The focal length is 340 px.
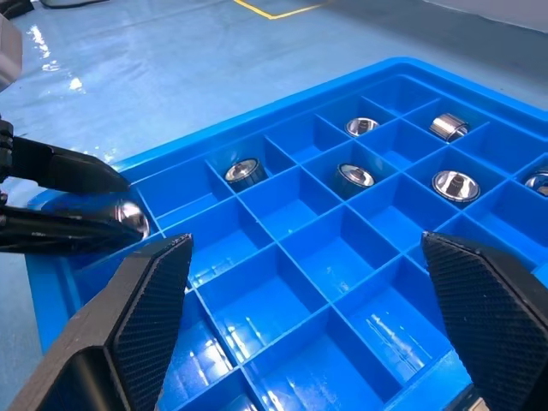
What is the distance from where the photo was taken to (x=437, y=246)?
95mm

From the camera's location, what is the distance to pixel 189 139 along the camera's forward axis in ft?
0.825

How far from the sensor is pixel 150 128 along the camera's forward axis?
41.7 centimetres

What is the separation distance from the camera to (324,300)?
0.191 metres

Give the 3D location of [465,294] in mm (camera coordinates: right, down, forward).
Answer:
(48, 22, 83)

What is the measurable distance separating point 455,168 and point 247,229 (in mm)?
165

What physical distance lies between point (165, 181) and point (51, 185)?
0.078 metres

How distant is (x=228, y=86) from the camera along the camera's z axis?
470 millimetres

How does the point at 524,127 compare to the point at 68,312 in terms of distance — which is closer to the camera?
the point at 68,312

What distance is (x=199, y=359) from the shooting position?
197 mm

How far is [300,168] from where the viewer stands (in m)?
0.255

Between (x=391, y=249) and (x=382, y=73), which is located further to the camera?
(x=382, y=73)

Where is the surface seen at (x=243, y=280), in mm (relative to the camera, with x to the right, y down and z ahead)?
(-16, 47, 213)

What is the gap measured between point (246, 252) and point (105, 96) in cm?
37.4

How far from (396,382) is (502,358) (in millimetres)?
103

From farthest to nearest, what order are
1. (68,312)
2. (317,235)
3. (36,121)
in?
(36,121) → (317,235) → (68,312)

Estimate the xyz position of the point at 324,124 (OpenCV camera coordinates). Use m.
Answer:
(0.048, -0.070, 0.292)

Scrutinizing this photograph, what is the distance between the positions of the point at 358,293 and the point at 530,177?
15.7cm

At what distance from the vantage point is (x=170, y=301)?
8.4 centimetres

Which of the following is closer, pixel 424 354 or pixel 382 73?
pixel 424 354

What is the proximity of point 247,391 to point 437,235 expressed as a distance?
0.423 feet

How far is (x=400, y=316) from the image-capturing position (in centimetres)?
20.7

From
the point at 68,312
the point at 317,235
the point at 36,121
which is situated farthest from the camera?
the point at 36,121
